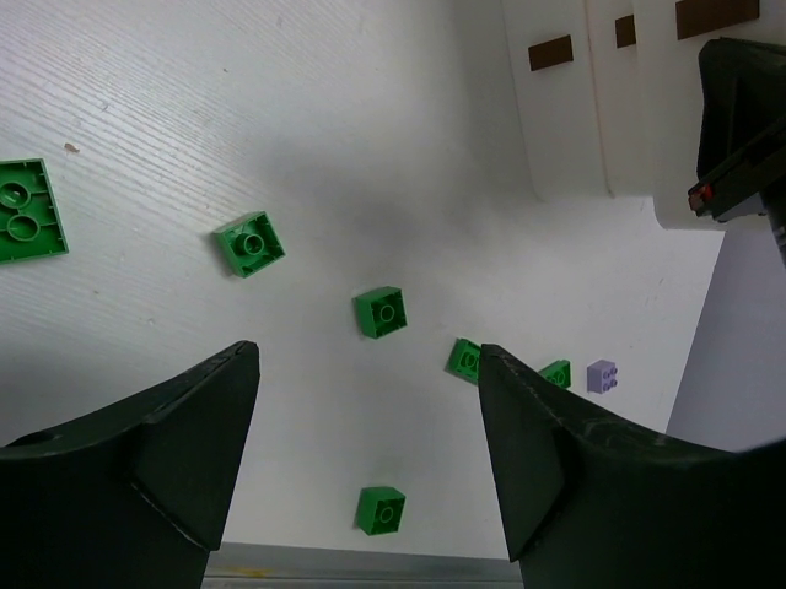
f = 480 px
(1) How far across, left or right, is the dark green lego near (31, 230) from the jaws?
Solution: For the dark green lego near (31, 230): 0.171 m to the left.
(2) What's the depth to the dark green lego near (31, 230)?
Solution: I'd estimate 0.237 m.
